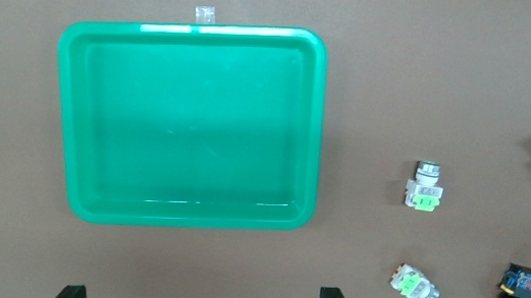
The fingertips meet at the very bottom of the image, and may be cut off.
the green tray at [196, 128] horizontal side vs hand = left
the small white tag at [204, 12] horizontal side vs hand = left
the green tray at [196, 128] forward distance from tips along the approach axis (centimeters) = 37.8
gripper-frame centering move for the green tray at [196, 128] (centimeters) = left 3.5 / up 5.4
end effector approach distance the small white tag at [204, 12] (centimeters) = 35.7
